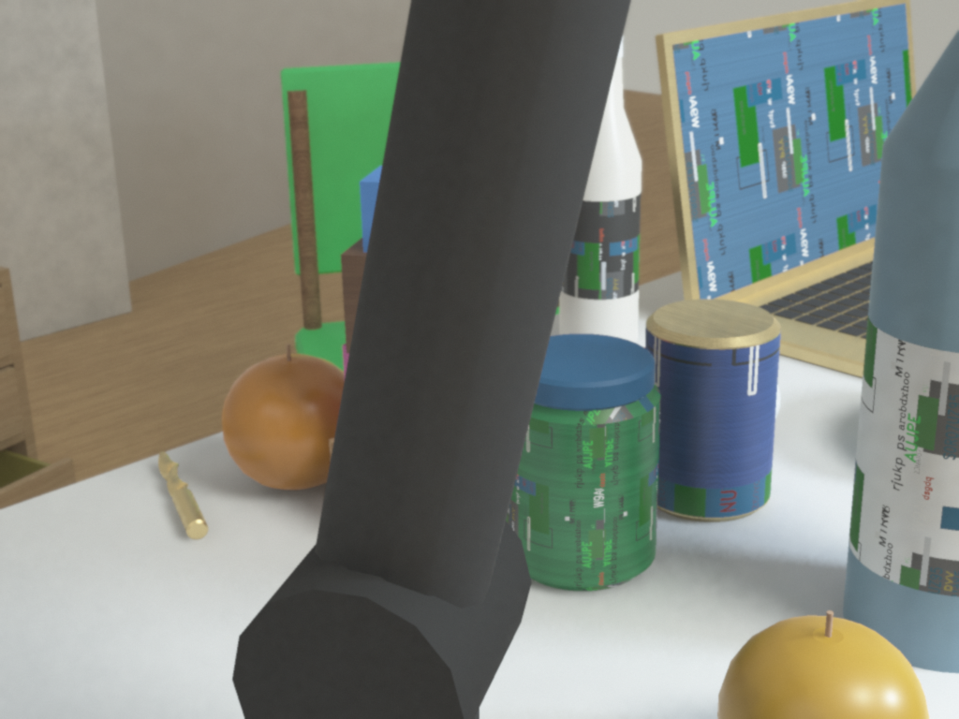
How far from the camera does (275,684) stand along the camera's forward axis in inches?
16.54

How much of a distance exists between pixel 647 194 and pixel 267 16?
1425 mm

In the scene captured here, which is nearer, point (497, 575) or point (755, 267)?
point (497, 575)

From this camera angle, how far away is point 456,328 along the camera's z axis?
1.229 feet

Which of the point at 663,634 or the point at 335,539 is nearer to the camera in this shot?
the point at 335,539

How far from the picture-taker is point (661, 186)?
4779 mm

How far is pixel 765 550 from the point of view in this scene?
72.8 centimetres

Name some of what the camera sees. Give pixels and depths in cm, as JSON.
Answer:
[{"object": "bottle", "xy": [607, 233], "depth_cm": 98.6}, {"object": "can", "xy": [715, 406], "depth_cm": 73.0}]

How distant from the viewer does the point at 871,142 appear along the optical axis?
3.940 feet

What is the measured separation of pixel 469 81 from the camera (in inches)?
13.70

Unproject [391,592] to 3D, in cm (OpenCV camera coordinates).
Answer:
(-2.6, 7.0, 40.6)

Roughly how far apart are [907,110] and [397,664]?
33.3 cm

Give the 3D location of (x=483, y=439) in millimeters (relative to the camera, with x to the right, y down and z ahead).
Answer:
(1, 23, 393)

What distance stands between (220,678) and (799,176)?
702mm

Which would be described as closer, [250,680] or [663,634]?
[250,680]

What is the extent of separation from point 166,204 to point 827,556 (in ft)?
11.265

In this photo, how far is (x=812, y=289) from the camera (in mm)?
1103

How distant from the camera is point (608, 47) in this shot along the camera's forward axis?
1.165ft
